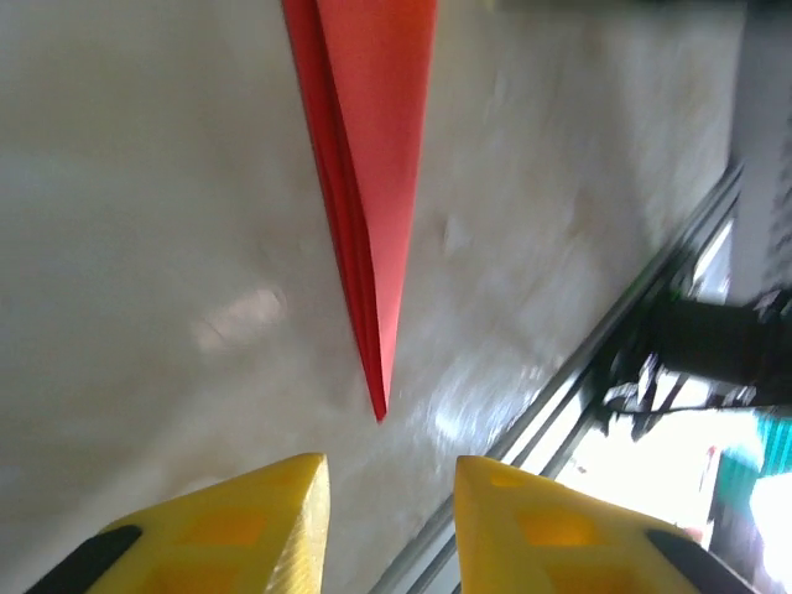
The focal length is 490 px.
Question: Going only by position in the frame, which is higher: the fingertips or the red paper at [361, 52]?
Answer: The red paper at [361, 52].

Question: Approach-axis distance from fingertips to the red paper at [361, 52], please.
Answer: Approx. 3 in.

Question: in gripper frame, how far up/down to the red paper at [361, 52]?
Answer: Up by 3 in.

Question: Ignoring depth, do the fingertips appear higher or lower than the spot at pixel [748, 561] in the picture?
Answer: Higher.

